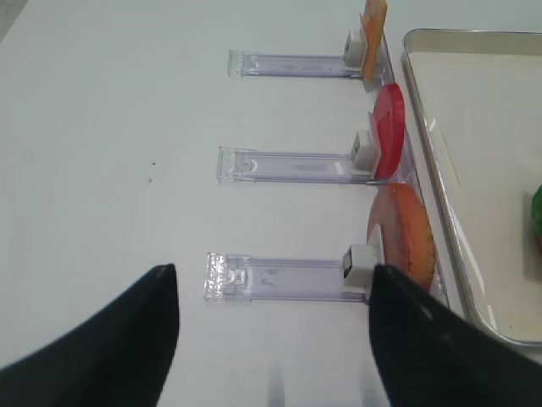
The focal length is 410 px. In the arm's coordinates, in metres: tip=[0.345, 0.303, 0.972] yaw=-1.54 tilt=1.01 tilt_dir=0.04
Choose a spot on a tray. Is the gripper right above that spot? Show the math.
Tray: pixel (475, 82)
Spot straight below the gripper: (275, 402)
Gap right in the image ~ 0.231 m
Gap up in the image ~ 0.322 m
Image right, in the arm's axes = (cos(yaw), sin(yaw)) = (cos(-1.54), sin(-1.54)) = (0.031, -1.000)
Image up, in the arm's axes = (-sin(yaw), cos(yaw)) = (1.000, 0.031)
Move = gap right * image right + gap up * image up = 0.231 * (0.031, -1.000) + 0.322 * (1.000, 0.031) = (0.329, -0.221) m
New position = tip + move = (0.345, 0.303) + (0.329, -0.221) = (0.674, 0.082) m
Length of the move = sqrt(0.329**2 + (-0.221)**2) = 0.396 m
Lined up (within 0.02 m)? 0.396 >= 0.02, so no
